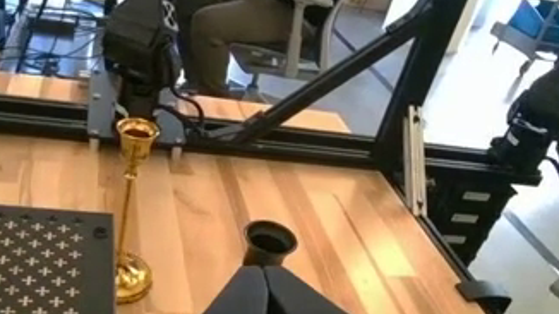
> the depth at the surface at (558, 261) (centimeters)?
I'd say 261.0 centimeters.
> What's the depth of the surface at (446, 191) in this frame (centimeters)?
Roughly 93.4 centimeters from the viewpoint.
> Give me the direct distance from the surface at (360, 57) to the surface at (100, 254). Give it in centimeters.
That's roughly 53.0 centimeters.
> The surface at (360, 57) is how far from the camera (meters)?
Maybe 0.783 meters.
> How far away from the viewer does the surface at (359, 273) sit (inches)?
Roughly 25.2 inches from the viewpoint.
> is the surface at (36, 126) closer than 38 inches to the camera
Yes.
